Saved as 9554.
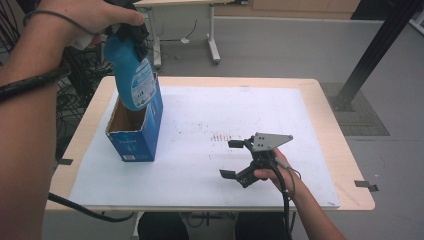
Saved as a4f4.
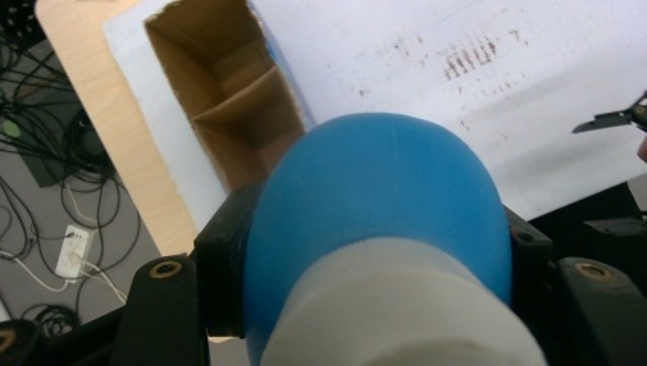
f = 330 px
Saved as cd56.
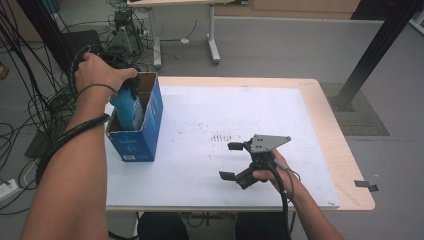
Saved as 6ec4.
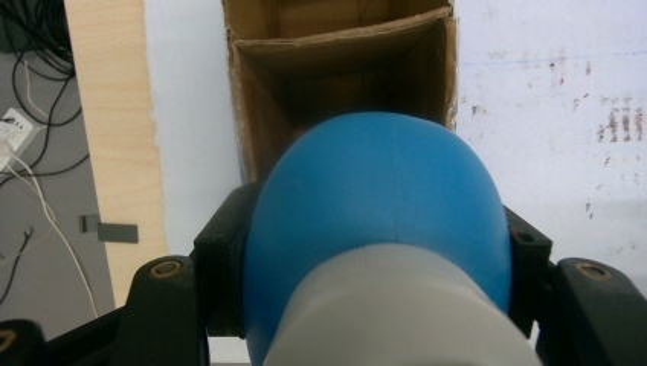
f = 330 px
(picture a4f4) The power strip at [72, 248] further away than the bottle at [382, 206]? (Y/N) Y
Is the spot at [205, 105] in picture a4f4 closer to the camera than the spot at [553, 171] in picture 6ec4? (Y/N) N
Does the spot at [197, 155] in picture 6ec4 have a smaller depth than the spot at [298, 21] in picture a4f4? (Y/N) Y
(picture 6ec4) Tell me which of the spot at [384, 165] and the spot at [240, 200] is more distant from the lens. the spot at [240, 200]
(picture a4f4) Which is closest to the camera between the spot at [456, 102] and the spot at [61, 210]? the spot at [456, 102]
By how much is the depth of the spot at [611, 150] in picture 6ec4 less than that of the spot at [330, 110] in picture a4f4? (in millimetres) 163 mm
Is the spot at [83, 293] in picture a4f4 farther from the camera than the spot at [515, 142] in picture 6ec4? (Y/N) Y
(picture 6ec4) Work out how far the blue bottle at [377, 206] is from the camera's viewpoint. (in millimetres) 68 mm
